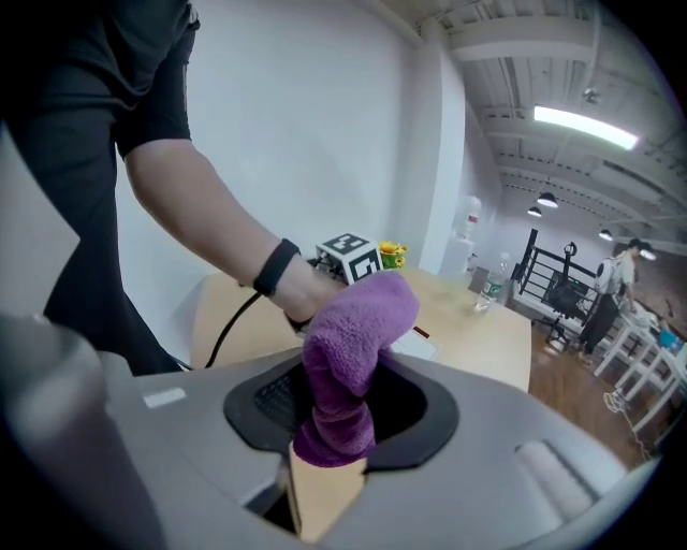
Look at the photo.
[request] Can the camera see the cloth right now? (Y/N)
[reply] Y
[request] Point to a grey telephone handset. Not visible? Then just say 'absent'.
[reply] absent
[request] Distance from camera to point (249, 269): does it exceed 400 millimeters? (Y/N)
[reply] N
